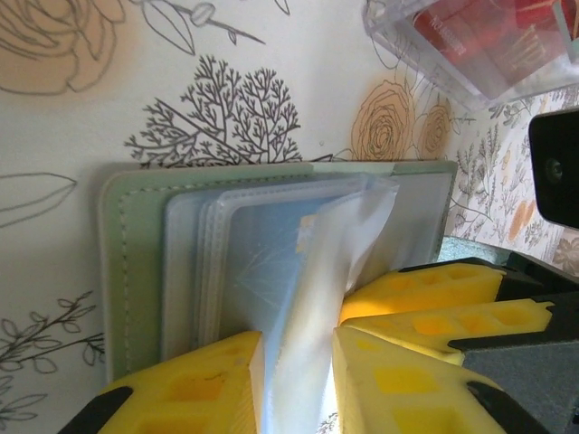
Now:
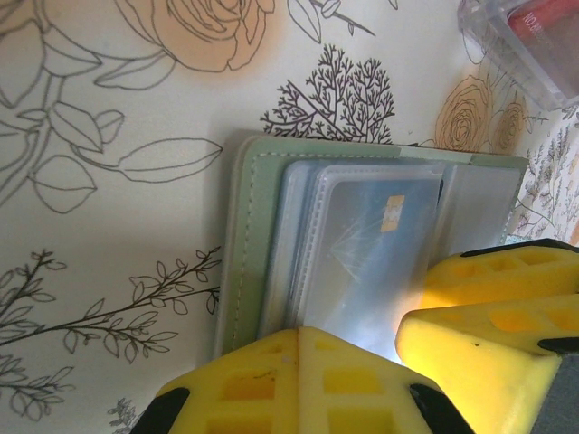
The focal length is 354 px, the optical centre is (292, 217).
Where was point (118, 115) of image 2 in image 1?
out of view
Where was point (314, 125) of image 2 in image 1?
[199, 145]
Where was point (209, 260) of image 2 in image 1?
[78, 308]
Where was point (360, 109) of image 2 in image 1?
[256, 124]
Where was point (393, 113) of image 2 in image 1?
[298, 125]
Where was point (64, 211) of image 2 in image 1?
out of view
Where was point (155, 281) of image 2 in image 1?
[3, 342]
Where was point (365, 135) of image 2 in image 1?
[267, 151]
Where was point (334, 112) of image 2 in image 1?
[223, 130]
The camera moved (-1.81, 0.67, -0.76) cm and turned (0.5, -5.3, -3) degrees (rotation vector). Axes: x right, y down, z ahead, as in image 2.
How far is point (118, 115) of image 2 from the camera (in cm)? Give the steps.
In image 1: out of view, so can't triangulate
Depth: about 6.1 cm
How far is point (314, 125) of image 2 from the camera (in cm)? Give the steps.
In image 1: (199, 145)
Lens distortion: small
With the camera's turn undone = (199, 145) rotated by (-0.5, 5.3, 3) degrees = (237, 146)
Disparity in x = 237 - 314 = -77 px
Pixels from centre = 237 - 292 = -55 px
Depth = (focal length * move right - pixels from centre * move ahead) / disparity = (354 * (-1.81) - (-55) * (-0.76)) / (-77) = (-640.74 - 41.8) / (-77) = -682.54 / (-77) = 8.9 cm
